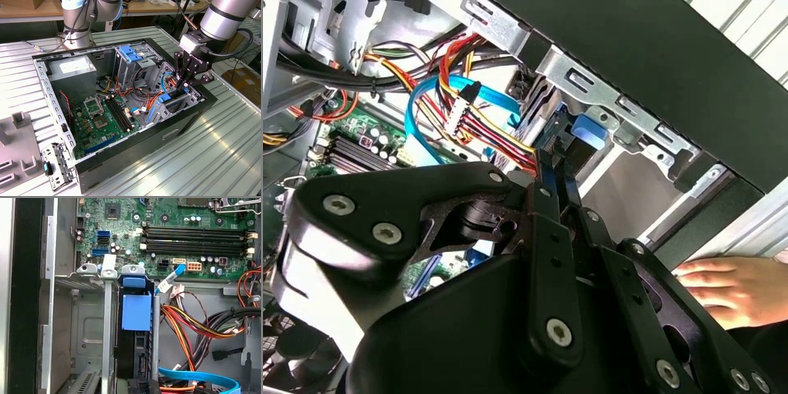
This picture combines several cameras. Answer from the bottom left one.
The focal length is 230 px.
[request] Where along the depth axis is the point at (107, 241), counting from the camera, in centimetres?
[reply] approximately 30.5 cm
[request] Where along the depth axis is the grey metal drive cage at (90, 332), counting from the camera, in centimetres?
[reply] approximately 32.1 cm
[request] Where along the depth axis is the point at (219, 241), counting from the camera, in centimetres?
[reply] approximately 30.7 cm
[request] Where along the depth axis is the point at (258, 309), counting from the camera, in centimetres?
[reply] approximately 25.1 cm
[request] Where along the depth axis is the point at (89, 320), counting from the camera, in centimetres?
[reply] approximately 32.1 cm
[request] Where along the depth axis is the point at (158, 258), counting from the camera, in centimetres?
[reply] approximately 30.9 cm
